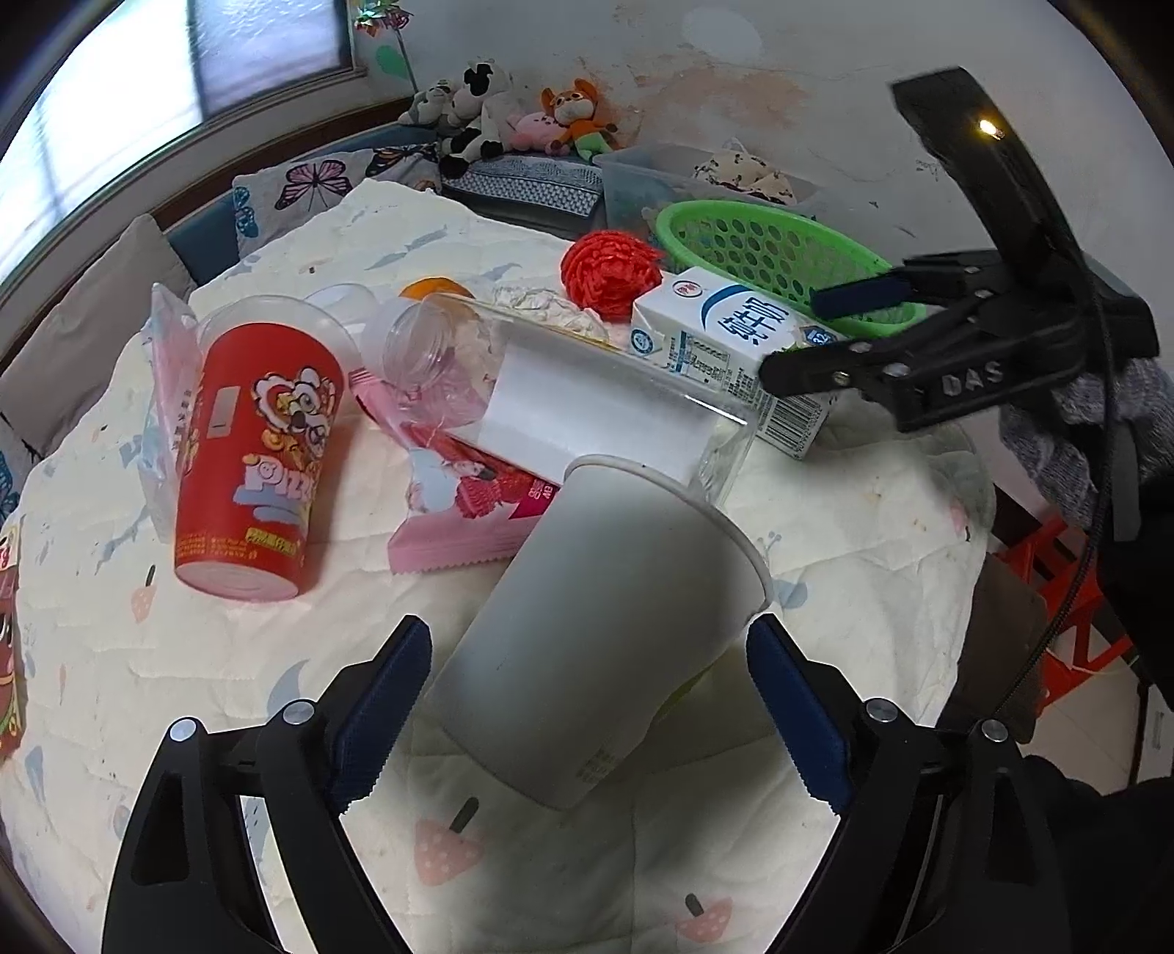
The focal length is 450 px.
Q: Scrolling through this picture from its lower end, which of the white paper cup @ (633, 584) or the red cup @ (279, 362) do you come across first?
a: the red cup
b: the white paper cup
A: b
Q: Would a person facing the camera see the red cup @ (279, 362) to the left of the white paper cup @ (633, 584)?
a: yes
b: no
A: b
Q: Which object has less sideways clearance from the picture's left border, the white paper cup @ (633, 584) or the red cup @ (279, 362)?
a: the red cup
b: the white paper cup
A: a
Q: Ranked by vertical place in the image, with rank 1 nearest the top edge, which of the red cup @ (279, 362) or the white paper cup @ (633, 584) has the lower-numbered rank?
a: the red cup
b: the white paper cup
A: a
